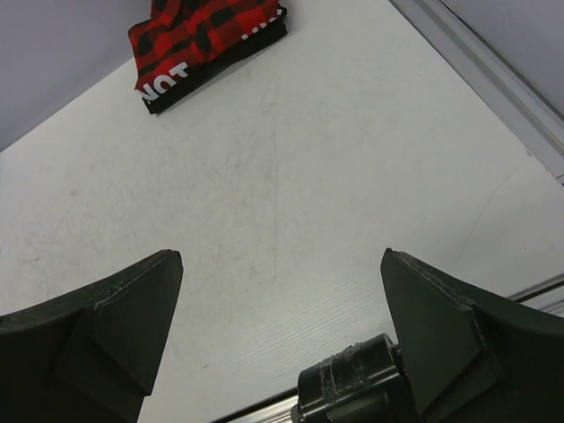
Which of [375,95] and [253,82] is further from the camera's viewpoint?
[253,82]

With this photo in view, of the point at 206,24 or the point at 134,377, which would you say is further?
the point at 206,24

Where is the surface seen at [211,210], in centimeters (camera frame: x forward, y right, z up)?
(49.0, -9.8, 0.2)

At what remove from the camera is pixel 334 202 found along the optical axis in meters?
0.417

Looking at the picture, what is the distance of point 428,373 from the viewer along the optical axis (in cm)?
10.2

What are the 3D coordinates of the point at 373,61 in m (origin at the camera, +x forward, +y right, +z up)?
(0.471, 0.123, 0.202)

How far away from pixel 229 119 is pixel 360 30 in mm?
231

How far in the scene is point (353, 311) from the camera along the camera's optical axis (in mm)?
364

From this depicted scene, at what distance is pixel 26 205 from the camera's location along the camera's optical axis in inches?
26.83

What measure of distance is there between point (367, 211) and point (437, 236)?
0.077 m

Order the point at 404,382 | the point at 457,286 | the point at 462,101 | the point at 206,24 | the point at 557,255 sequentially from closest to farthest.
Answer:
1. the point at 457,286
2. the point at 404,382
3. the point at 557,255
4. the point at 462,101
5. the point at 206,24

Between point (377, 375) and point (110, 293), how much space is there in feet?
0.548

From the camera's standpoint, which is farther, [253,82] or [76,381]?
[253,82]

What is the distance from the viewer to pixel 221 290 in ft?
1.431

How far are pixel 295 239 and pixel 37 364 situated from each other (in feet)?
1.193

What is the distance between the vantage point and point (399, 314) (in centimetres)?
12.7

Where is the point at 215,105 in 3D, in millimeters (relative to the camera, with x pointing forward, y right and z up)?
(566, -107, 171)

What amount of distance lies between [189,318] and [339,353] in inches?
7.59

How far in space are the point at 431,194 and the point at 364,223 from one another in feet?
0.253

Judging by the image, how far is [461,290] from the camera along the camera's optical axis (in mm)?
95

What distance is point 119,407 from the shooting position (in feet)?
0.304

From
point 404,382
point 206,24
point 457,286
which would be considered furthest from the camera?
point 206,24

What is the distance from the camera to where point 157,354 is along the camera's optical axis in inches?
4.76
